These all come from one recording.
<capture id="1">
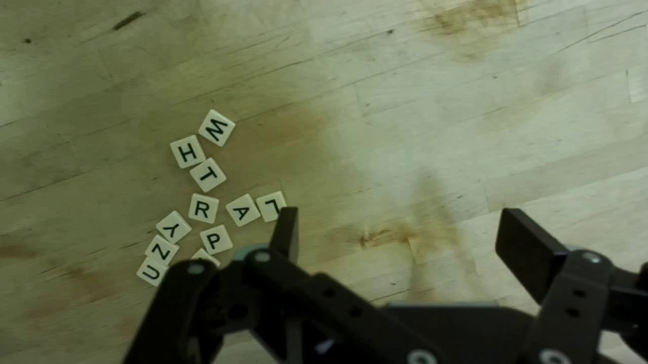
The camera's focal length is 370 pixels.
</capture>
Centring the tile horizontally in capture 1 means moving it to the right.
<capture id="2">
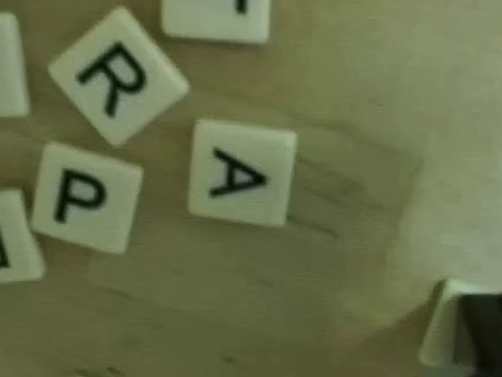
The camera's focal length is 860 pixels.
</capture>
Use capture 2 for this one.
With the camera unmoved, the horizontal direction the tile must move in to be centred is right.
